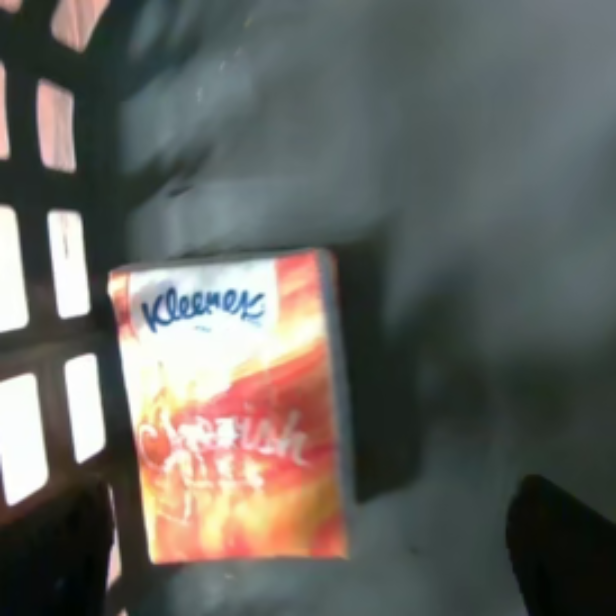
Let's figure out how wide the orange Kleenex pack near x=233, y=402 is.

49 millimeters

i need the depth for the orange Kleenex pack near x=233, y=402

126 millimeters

